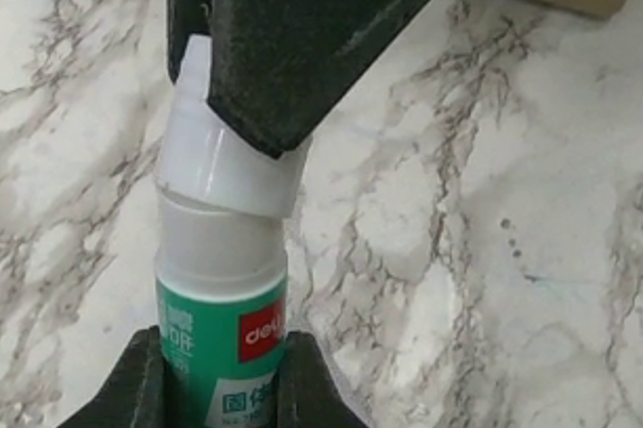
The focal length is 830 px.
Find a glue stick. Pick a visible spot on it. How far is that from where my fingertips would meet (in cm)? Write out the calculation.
Where the fingertips would meet: pixel (232, 353), depth ≈ 14.9 cm
Glue stick: pixel (227, 198), depth ≈ 10.8 cm
Forward = object depth − fingertip depth = 10.8 − 14.9 = -4.1 cm
Right of the fingertips ≈ 0.1 cm
Down from the fingertips ≈ -2.5 cm
Straight-line distance = √(forward² + right² + down²) = √((-4.1)² + 0.1² + (-2.5)²) = 4.8 cm
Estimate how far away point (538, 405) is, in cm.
42.1
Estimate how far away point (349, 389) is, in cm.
43.9
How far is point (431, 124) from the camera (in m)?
0.507
